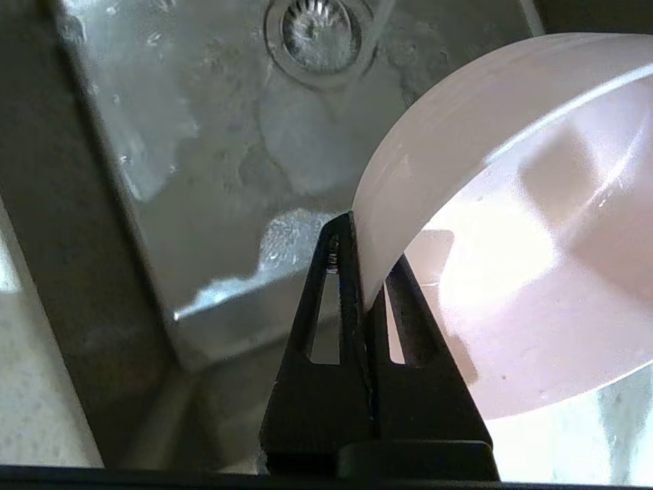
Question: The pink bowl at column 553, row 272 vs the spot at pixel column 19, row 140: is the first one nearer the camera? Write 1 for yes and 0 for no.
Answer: 1

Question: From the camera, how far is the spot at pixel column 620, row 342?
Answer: 17.0 centimeters

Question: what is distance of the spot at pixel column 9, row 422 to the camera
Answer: 18.1 centimeters

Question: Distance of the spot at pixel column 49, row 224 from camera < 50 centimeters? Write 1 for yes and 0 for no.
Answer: 1

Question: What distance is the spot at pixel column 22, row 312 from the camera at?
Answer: 18.3 centimeters

